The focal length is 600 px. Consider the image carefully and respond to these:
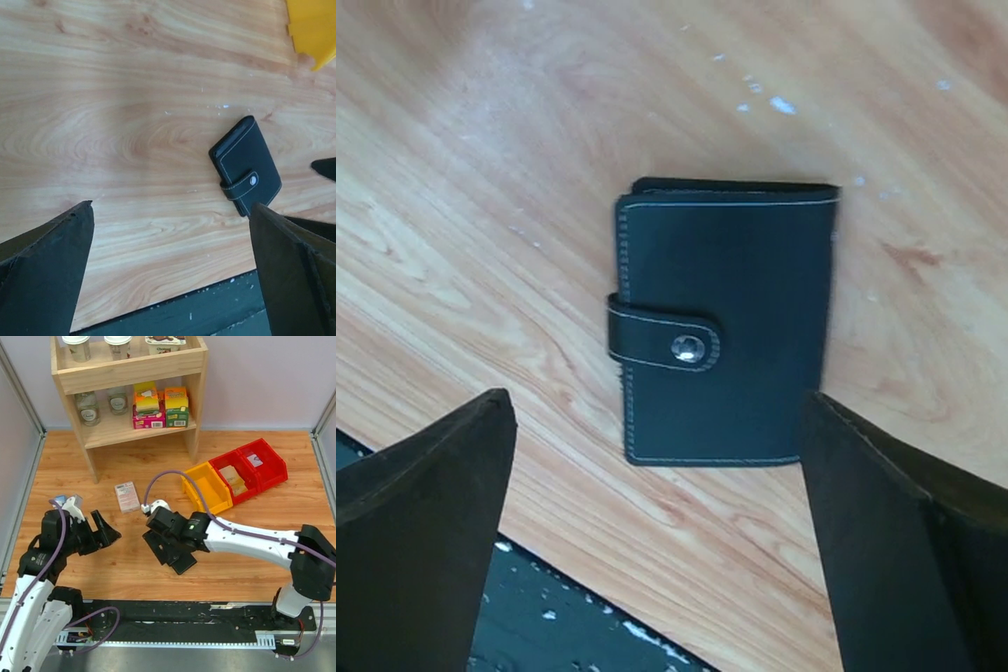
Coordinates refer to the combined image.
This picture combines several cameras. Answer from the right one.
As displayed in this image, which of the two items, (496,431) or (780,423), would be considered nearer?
(496,431)

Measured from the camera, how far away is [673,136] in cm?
20.8

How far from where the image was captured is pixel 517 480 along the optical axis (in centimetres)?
25.7

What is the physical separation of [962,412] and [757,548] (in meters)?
0.106

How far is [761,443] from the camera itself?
0.756 ft

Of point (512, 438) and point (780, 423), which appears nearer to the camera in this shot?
point (512, 438)

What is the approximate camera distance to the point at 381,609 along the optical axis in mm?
78

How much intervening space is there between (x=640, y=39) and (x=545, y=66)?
0.033 metres

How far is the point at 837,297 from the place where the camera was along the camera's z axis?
22.9cm

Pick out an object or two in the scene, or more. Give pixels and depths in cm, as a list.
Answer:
- card holder (726,323): 21.3 cm
- wooden table (350,168): 21.0 cm

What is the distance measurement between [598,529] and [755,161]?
169mm

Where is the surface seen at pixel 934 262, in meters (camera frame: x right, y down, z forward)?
(0.097, -0.027, 0.224)

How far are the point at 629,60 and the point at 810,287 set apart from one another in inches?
3.86

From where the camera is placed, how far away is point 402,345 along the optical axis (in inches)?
9.23

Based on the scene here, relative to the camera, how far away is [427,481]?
93 mm

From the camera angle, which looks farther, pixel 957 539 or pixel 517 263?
pixel 517 263

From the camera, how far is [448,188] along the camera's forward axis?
213mm

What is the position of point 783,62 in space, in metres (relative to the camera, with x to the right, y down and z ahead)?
(0.037, -0.091, 0.199)
